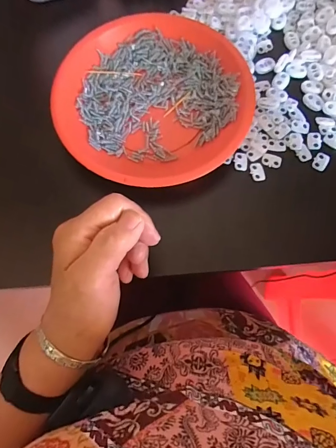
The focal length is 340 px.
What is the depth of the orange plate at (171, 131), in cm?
34.3
